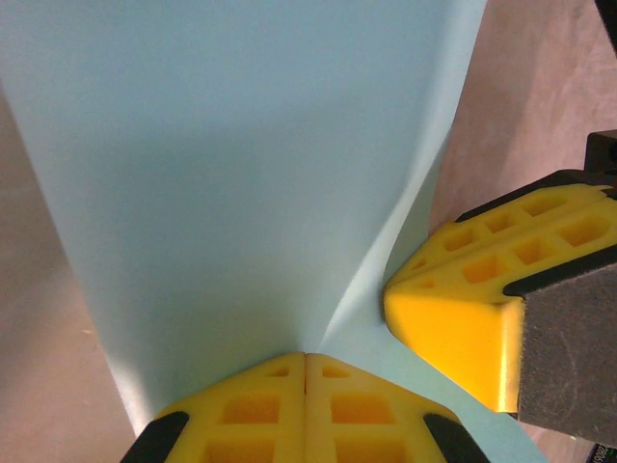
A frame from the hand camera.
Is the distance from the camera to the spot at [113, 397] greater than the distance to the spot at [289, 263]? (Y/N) N.
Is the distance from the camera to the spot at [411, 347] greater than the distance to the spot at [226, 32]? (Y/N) Y.
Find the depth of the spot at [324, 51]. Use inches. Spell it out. Four inches.
